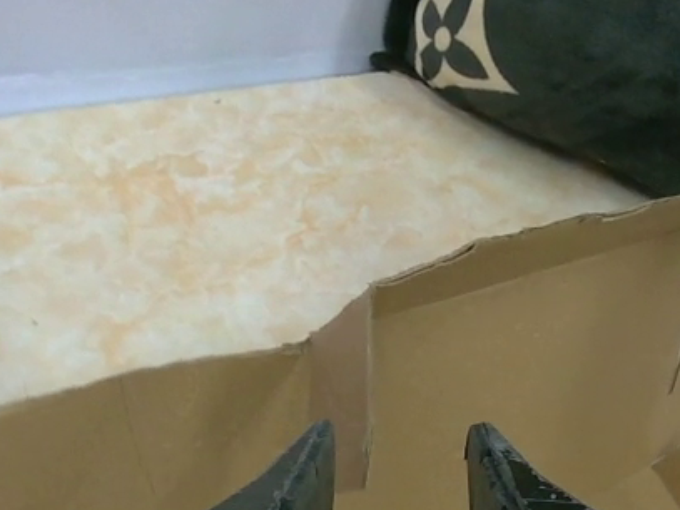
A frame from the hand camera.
How much approach distance remains between the fingertips and the paper box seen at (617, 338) (cm)?
14.2
To get my fingers lined up with the paper box, which way and how far do I move sideways (cm)? Use signs: + is left.
-10.7
